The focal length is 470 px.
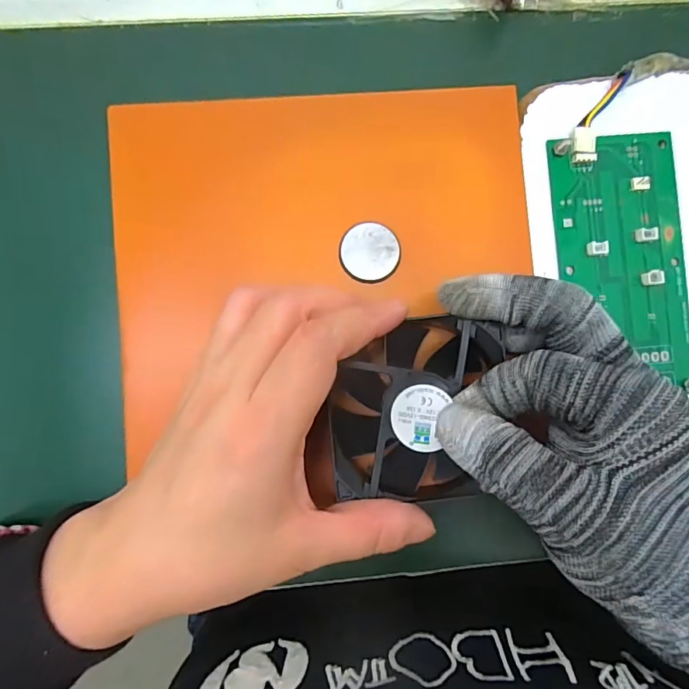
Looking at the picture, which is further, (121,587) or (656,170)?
(656,170)

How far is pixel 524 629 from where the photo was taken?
0.675 feet

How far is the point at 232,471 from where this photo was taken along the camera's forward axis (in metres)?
0.165

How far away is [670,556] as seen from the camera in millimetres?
143

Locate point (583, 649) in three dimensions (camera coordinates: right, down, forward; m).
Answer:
(0.103, 0.131, 0.194)

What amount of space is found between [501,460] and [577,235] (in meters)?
0.134

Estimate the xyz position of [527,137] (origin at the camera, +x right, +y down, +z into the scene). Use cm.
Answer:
(9.4, -10.6, 23.2)

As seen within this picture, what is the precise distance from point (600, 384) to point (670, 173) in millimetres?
146

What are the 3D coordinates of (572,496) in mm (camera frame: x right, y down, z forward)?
(74, 50, 147)

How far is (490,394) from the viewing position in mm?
179

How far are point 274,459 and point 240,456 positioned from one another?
1.2 centimetres

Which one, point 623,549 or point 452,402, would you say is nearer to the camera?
point 623,549

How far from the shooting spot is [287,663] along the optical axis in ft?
0.652

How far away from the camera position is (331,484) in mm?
199

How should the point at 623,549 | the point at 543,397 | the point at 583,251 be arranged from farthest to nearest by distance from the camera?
1. the point at 583,251
2. the point at 543,397
3. the point at 623,549

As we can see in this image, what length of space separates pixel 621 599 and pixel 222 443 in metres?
0.143

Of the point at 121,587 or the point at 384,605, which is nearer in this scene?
the point at 121,587

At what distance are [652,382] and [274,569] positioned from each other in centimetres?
15.3

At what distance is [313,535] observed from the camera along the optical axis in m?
0.181

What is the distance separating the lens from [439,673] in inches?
7.33

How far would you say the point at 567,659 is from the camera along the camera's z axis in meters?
0.188

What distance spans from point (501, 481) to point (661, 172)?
188 mm

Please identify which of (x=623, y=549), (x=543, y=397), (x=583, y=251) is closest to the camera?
(x=623, y=549)
